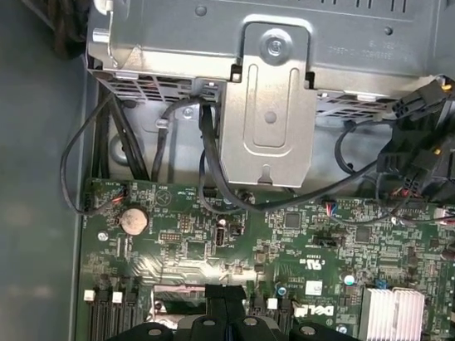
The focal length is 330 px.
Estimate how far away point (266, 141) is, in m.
0.174
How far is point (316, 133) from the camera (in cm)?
27.5
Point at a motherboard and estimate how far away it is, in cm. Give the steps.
Location: (304, 266)
Endpoints: (81, 264), (454, 281)
Apparent span = √((454 − 81)² + (281 − 264)²) = 373 px
Physical span ≈ 30.5 cm
Distance from the camera = focal length × physical span ÷ apparent span = 330 × 30.5 ÷ 373 = 27.0 cm
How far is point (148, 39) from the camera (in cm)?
17.0
